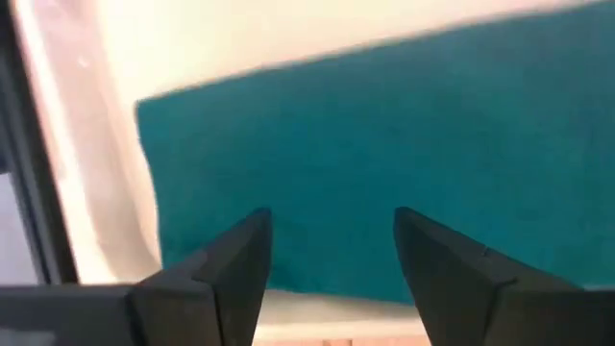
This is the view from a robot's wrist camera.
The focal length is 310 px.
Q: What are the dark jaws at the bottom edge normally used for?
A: Grasping and holding objects
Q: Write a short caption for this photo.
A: Teal cloth below a robot gripper
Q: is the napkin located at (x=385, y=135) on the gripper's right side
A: Yep.
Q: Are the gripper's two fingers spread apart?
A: Yes, they're apart.
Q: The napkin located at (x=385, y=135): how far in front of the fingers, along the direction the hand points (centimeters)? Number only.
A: 5
